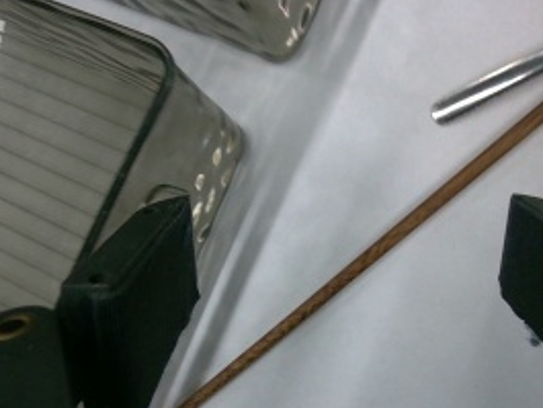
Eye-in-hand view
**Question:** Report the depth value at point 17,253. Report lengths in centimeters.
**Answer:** 20.7cm

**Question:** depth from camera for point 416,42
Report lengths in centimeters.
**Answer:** 17.7cm

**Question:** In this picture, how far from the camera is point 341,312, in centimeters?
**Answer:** 17.4cm

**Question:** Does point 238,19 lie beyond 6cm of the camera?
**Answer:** yes

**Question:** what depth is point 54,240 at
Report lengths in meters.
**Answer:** 0.204m

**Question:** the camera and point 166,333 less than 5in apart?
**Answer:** yes

